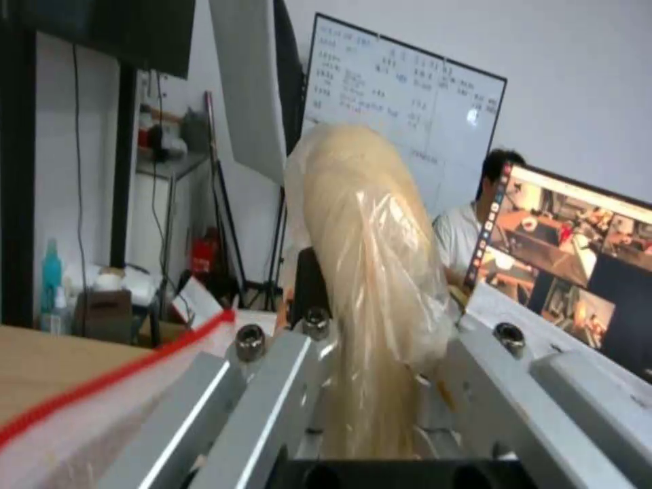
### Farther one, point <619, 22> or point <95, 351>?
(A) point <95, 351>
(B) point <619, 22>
B

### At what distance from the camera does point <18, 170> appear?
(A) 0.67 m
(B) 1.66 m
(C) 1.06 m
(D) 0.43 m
A

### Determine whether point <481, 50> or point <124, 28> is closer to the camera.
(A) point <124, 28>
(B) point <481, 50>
A

